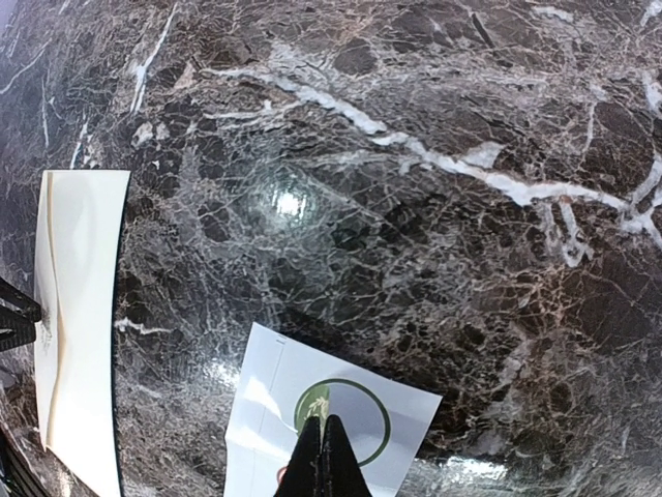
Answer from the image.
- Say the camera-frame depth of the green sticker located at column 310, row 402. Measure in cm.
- I'd estimate 11.8 cm.
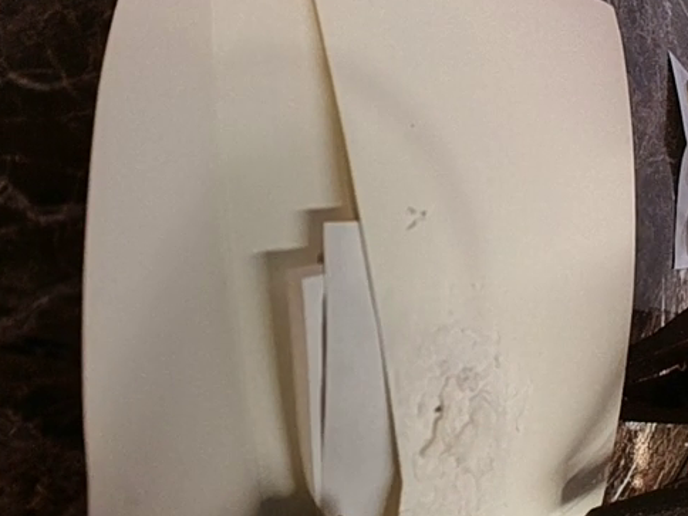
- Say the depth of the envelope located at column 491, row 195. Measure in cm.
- I'd estimate 10.7 cm.
